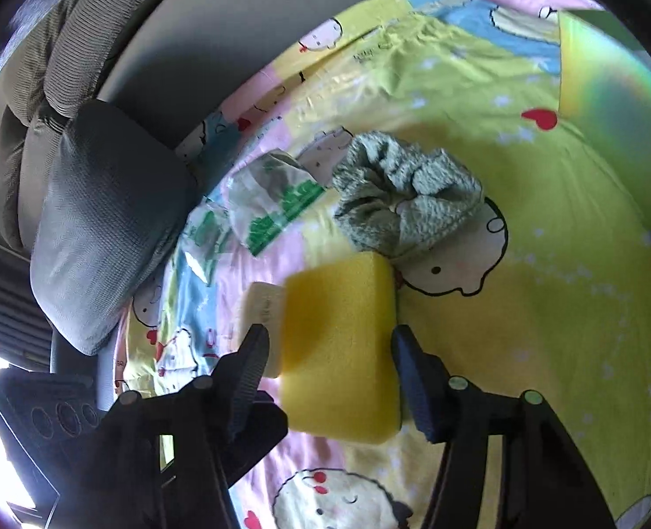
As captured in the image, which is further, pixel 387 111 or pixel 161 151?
pixel 161 151

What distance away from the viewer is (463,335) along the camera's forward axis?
0.366 ft

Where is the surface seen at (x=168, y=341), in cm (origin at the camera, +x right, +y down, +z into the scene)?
(-21.1, 10.3, 30.7)

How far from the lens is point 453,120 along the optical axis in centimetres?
14.9

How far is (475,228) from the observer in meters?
0.122

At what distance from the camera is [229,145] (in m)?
0.419

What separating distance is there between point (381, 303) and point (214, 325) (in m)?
0.189

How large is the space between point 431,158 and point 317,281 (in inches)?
3.34

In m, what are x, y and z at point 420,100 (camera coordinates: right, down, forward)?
(0.074, -0.129, 0.173)

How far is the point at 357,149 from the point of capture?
16.0 centimetres

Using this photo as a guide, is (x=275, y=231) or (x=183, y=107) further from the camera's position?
(x=183, y=107)

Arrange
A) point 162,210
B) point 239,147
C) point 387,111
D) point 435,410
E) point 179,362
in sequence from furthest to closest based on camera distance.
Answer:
1. point 239,147
2. point 162,210
3. point 179,362
4. point 387,111
5. point 435,410

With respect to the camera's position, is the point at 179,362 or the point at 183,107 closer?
the point at 179,362

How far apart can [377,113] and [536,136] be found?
13.1cm

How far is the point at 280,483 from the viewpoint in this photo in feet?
0.458

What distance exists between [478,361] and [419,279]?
0.172 ft

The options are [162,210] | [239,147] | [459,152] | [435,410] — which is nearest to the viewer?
[435,410]

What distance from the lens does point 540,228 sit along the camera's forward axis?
100mm

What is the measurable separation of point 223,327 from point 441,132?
0.237m

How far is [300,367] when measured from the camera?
4.87 inches

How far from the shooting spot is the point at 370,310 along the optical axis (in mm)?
113

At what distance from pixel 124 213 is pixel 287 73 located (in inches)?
12.64

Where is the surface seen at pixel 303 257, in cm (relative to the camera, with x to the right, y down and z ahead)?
(-1.6, -0.5, 19.5)
